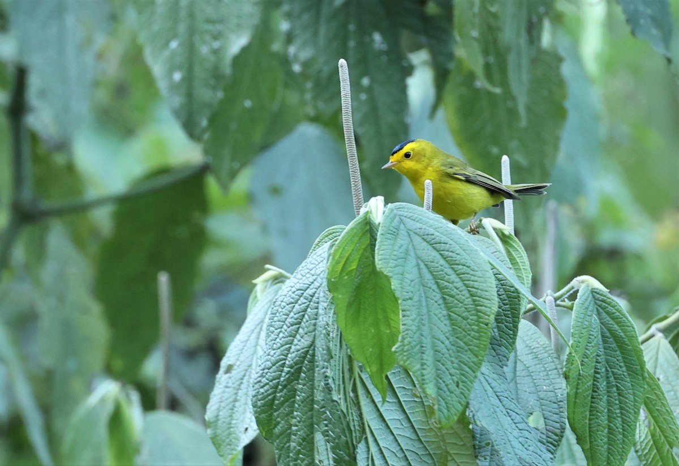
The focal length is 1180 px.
> Distance of the surface at <424, 22> relative to the fuzzy plant stem at <349, 137>? Tell me briefly.
Straight line: 0.372 metres.
> The green leaf at <437, 303> from the surface at <227, 106>, distance? Tell me briefly.
Roughly 0.471 metres in a straight line.
> Tell me the distance from the viewpoint to the fuzzy plant stem at <349, 137>. Tell me briefly.
Around 0.803 metres.
> From the camera, how far is the green leaf at <437, 303>? Tell me briefly.
Looks like 0.753 metres.
